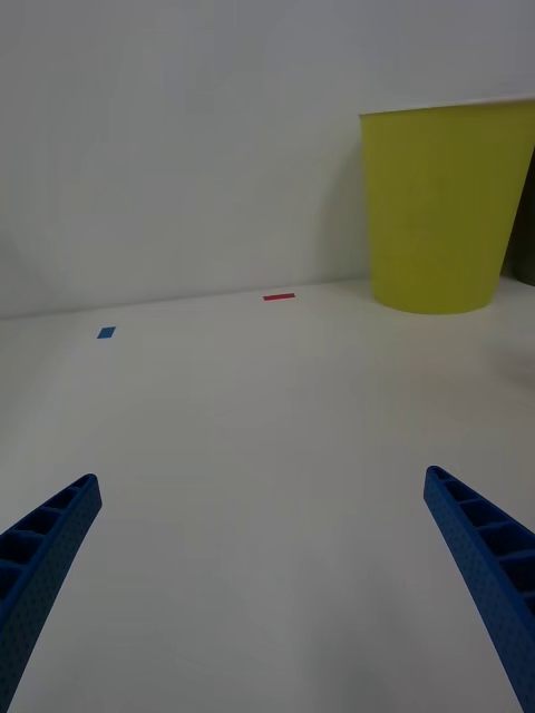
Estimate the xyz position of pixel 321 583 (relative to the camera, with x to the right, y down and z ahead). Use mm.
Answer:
(30, 121, 235)

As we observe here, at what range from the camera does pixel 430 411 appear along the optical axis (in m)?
0.363

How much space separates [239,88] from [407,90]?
219 millimetres

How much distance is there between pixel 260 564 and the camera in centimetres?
24.9

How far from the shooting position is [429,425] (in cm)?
34.7

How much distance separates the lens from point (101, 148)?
554 mm

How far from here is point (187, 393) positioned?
41.9cm

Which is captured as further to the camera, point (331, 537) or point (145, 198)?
point (145, 198)

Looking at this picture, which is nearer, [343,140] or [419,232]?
[419,232]

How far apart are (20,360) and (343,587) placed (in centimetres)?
45.7

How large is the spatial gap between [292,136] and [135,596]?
55.1 centimetres

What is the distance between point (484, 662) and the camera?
0.194m

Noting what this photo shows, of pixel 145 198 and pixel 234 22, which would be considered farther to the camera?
pixel 145 198

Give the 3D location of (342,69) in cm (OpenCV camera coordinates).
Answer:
(9.6, -36.3, 54.5)

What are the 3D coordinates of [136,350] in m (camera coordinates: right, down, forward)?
(-0.153, -0.010, 0.517)

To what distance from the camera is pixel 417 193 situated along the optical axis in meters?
0.470

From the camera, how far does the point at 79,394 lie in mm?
437

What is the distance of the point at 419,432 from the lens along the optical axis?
0.340m

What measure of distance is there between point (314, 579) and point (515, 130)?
451 millimetres

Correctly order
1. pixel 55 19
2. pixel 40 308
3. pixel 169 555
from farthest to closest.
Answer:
1. pixel 40 308
2. pixel 55 19
3. pixel 169 555

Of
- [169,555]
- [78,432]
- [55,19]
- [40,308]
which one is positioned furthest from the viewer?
[40,308]

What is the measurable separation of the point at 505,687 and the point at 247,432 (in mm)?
223

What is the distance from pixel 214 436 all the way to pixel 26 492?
0.143 m
